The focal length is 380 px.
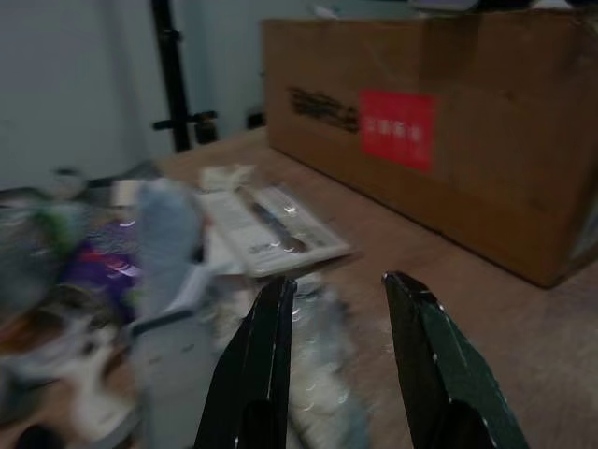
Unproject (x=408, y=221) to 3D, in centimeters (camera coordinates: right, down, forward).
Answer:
(10.8, 0.1, 38.9)

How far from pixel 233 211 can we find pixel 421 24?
22.0cm

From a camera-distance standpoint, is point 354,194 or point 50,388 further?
point 354,194

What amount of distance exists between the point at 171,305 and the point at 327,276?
12.7 cm

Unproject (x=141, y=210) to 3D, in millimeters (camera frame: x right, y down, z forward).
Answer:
(-89, -5, 208)

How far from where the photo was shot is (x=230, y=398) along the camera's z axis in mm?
66

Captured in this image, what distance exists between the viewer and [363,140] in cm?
40.3

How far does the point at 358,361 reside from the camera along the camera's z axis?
0.738ft

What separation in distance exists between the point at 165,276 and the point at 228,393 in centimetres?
17.0

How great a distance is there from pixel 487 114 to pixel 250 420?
0.935 ft

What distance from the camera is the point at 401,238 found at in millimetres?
360

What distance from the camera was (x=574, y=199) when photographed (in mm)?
252

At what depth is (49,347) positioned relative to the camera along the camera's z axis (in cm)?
22.5

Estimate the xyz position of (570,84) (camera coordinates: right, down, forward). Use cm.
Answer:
(16.5, -8.4, 23.4)

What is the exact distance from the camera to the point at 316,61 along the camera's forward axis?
0.425 m

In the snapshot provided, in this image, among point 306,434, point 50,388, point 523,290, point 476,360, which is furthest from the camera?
point 523,290

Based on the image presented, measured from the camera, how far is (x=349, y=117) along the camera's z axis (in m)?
0.408

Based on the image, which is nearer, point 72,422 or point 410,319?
point 410,319

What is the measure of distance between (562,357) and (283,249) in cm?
20.2

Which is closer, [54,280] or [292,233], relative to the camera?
[54,280]

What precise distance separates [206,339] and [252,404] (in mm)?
172

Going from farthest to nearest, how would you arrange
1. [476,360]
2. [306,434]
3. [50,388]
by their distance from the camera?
1. [50,388]
2. [306,434]
3. [476,360]

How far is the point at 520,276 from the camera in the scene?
0.307m
